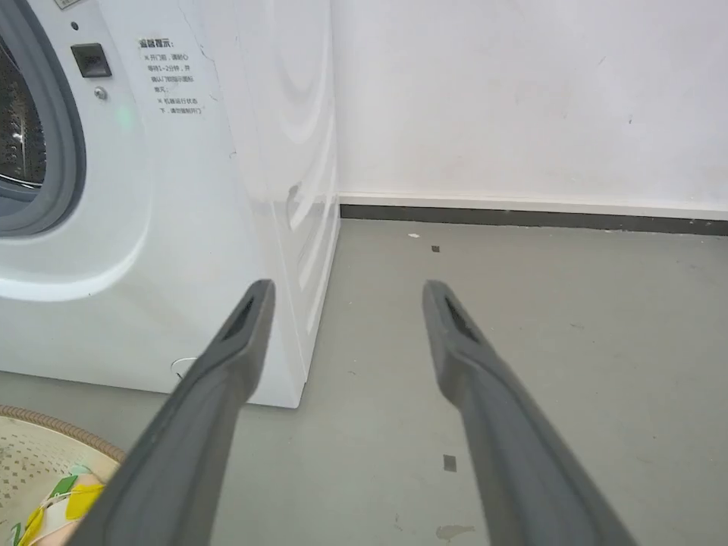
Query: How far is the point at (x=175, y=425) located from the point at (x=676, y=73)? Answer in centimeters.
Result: 91.4cm
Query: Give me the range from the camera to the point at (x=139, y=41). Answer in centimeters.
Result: 21.6cm
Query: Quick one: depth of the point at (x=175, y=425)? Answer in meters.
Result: 0.066m
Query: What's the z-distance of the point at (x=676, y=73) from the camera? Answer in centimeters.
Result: 65.8cm
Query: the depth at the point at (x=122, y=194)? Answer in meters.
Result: 0.320m
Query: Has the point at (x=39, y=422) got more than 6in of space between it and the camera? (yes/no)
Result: yes
